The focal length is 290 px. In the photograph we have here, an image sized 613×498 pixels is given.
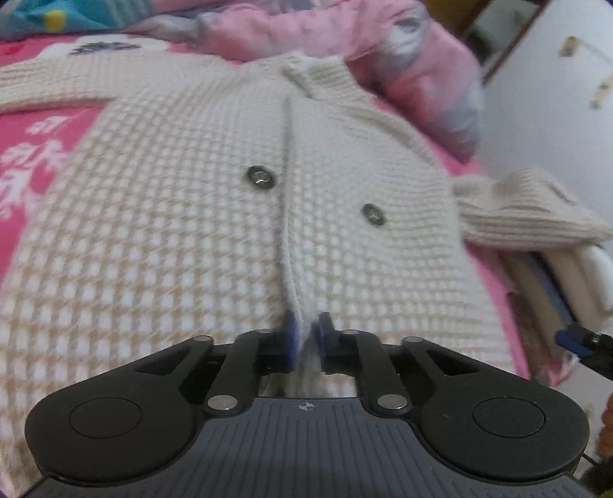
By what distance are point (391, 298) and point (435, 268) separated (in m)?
0.076

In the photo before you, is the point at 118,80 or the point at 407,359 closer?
the point at 407,359

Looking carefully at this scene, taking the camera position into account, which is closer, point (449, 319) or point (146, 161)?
point (146, 161)

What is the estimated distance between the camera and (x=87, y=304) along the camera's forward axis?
0.106 meters

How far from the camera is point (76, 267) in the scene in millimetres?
111

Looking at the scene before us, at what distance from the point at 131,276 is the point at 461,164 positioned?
31.69 inches

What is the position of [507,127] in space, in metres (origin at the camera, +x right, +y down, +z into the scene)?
(1.313, -0.830, 1.424)

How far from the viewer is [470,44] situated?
5.996ft

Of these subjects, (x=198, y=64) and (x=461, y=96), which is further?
(x=461, y=96)

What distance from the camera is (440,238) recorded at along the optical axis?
27.8cm

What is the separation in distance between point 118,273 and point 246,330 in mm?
75

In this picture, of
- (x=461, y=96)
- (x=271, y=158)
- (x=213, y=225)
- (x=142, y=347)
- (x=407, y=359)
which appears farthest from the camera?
(x=461, y=96)

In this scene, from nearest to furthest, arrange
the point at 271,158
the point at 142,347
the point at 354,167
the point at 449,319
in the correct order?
the point at 142,347
the point at 449,319
the point at 271,158
the point at 354,167

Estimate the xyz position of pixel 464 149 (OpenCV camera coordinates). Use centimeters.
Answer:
(42.6, -28.3, 66.6)

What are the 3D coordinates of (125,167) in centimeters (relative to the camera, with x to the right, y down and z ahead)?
(-12.7, -5.9, 16.5)

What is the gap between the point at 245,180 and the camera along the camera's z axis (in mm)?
220

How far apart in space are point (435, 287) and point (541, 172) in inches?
12.44

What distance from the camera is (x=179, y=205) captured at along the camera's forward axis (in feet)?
0.570

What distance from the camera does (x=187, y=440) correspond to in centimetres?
4.6

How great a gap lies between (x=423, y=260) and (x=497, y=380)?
7.80 inches

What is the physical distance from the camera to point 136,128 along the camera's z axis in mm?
185

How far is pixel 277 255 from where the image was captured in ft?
0.615

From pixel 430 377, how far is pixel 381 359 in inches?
0.71
